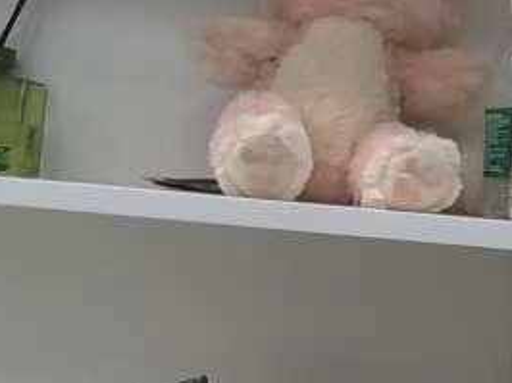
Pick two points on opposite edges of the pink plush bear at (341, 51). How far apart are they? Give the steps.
Real size ≈ 22.4 cm
Edge pixels: (201, 40), (479, 63)
Size in pixels = √((479 − 201)² + (63 − 40)²) = 279 px
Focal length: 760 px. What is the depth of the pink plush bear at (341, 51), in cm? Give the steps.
Depth = focal length × real size / size in pixels = 760 × 22.4 / 279 = 61.0 cm
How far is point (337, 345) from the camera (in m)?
0.72
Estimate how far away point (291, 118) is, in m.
0.54
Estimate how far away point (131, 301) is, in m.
0.72
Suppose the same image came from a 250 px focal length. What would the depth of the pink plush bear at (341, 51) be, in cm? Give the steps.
Depth = focal length × real size / size in pixels = 250 × 22.4 / 279 = 20.1 cm
